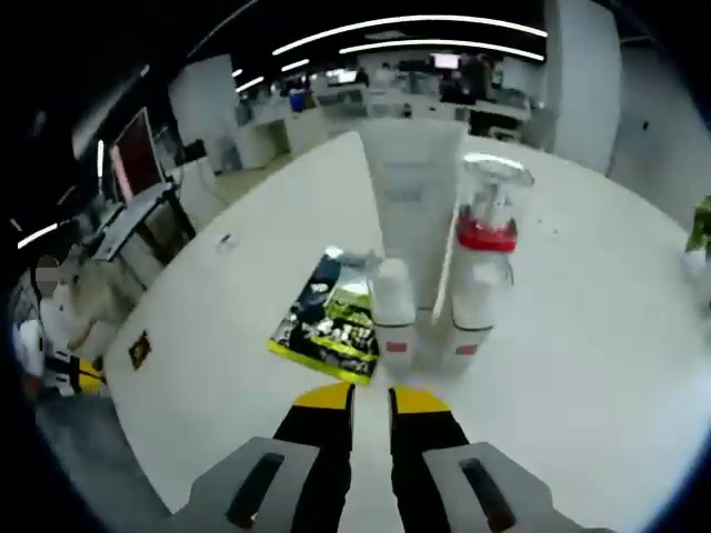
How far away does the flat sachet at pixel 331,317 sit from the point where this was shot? Approx. 25 cm.
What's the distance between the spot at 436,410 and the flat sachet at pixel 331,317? Approx. 18 cm.
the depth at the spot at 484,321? Approx. 13 cm.
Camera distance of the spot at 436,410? Approx. 8 cm.
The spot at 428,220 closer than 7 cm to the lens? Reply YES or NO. NO.
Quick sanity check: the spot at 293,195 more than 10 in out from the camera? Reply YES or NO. YES.
